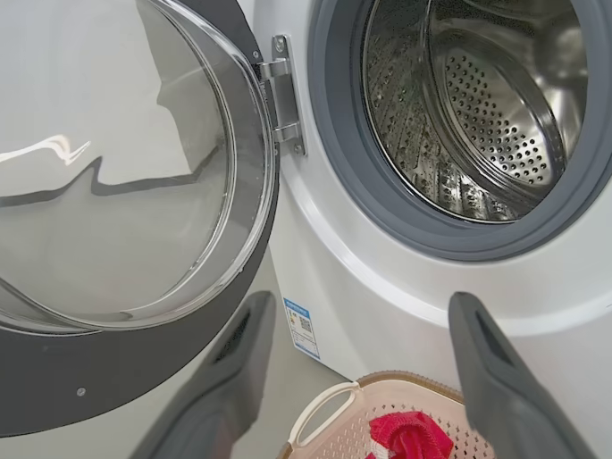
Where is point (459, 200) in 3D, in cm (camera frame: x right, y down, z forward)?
(27.1, -5.1, 76.3)

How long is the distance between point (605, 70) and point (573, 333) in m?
0.225

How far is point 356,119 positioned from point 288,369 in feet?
1.579

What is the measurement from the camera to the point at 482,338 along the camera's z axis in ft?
0.280

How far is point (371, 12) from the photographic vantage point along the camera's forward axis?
531mm

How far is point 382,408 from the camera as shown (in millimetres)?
566

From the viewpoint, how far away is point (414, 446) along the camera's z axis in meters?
0.394

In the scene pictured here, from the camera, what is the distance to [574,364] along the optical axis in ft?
1.268

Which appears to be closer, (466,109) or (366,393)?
(366,393)

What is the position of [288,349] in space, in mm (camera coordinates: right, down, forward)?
(-37, 239, 858)

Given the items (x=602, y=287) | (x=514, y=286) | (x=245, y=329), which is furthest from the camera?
(x=514, y=286)

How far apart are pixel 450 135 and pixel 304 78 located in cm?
40.2

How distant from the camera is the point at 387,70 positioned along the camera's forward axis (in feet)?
2.545

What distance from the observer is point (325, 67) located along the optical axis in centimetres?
51.9

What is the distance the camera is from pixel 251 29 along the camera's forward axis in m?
0.523

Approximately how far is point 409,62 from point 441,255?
46.1 centimetres

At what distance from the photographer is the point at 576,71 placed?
63.6 centimetres

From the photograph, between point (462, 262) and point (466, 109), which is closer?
point (462, 262)

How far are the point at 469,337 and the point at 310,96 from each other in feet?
1.647

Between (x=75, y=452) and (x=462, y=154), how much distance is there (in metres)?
0.848

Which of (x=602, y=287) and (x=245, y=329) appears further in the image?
(x=602, y=287)

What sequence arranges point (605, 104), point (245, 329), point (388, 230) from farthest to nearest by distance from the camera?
1. point (388, 230)
2. point (605, 104)
3. point (245, 329)

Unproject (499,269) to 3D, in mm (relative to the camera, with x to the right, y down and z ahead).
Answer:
(200, 41, 437)
